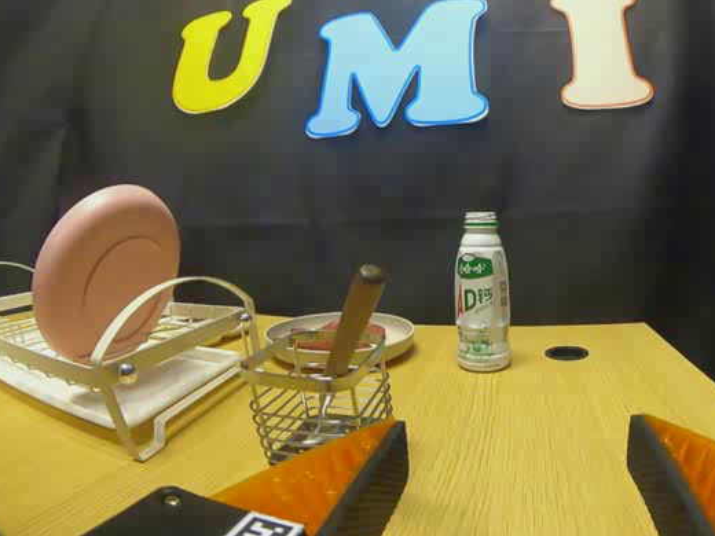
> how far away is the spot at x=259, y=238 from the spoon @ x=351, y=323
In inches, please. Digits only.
27
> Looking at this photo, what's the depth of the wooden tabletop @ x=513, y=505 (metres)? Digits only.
0.21
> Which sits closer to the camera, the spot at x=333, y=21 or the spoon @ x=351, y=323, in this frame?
spoon @ x=351, y=323
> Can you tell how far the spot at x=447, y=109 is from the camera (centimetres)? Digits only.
71
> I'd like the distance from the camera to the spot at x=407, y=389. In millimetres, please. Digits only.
431
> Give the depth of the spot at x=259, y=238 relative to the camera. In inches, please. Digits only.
34
